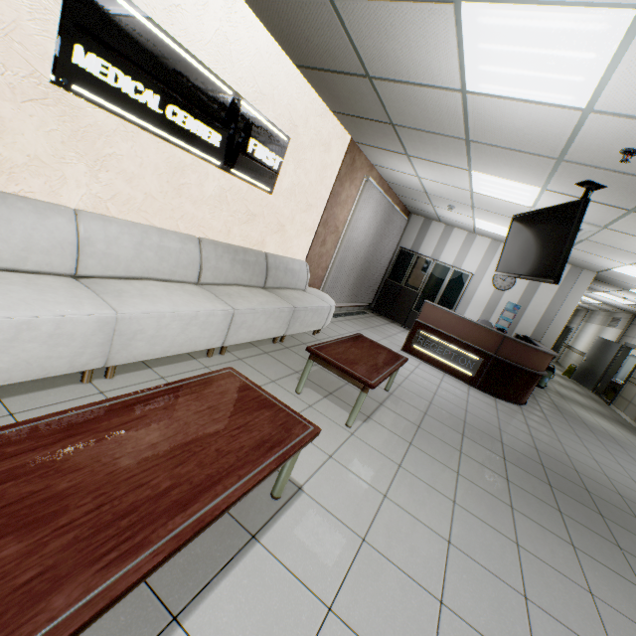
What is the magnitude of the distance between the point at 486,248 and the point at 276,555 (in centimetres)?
948

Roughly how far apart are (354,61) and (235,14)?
46.0 inches

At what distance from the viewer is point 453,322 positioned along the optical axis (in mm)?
6398

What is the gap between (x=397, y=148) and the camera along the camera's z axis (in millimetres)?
4984

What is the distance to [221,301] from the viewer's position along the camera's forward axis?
3.34 metres

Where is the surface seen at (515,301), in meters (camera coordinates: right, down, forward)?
(5.46, -0.45, 8.80)

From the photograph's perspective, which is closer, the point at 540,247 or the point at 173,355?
the point at 173,355

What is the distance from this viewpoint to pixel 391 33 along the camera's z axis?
257cm

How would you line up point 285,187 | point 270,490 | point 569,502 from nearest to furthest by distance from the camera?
point 270,490 < point 569,502 < point 285,187

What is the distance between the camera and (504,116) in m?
3.07

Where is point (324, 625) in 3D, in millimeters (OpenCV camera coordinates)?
(30, 1411, 1459)

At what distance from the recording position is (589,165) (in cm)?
334

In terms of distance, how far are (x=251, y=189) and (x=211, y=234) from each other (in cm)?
80

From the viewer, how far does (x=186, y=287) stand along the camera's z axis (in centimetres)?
322

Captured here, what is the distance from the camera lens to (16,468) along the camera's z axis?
106cm

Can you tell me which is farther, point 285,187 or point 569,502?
point 285,187

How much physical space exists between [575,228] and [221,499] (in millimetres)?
3872

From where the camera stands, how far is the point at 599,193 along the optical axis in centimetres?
382

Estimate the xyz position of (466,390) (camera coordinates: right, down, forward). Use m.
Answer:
(2.80, 1.36, 5.98)

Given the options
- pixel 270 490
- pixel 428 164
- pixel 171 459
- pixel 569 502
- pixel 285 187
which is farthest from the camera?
pixel 428 164

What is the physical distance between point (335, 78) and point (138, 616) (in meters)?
4.65

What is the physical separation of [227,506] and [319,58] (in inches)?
160
